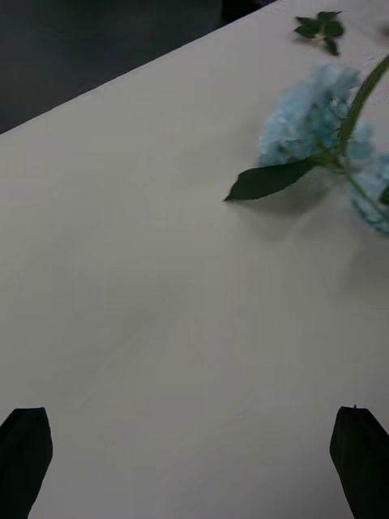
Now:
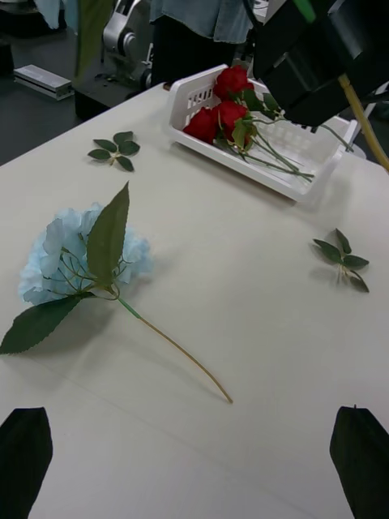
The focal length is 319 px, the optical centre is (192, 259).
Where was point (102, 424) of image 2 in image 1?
[321, 285]
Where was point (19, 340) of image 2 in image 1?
[249, 192]
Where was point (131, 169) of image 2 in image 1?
[337, 54]
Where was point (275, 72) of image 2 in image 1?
out of view
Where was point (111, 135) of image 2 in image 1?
[314, 13]
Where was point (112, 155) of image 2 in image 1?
[316, 35]
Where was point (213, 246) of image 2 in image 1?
out of view
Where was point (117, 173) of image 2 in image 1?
[322, 56]
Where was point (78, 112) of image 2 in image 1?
[223, 12]
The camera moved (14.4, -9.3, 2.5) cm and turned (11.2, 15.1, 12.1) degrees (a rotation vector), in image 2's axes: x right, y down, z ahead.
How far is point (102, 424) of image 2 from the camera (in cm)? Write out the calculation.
Same point in image 1: (321, 285)
Lens distortion: small
Corrected for the turn = (321, 285) rotated by (-11.2, -15.1, -12.1) degrees = (242, 327)
Parallax in x = 242 - 102 = 140 px
Pixels from centre = 242 - 192 = 50 px
Depth = (focal length * move right - pixels from centre * move ahead) / parallax = (319 * 14.4 - 50 * 2.5) / 140 = (4593.6 - 125) / 140 = 4468.6 / 140 = 31.9 cm
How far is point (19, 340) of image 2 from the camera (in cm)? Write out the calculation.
Same point in image 1: (249, 192)
Lens distortion: small
Corrected for the turn = (249, 192) rotated by (-11.2, -15.1, -12.1) degrees = (156, 254)
Parallax in x = 156 - 19 = 137 px
Pixels from centre = 156 - 192 = -36 px
Depth = (focal length * move right - pixels from centre * move ahead) / parallax = (319 * 14.4 - (-36) * 2.5) / 137 = (4593.6 - (-90)) / 137 = 4683.6 / 137 = 34.2 cm
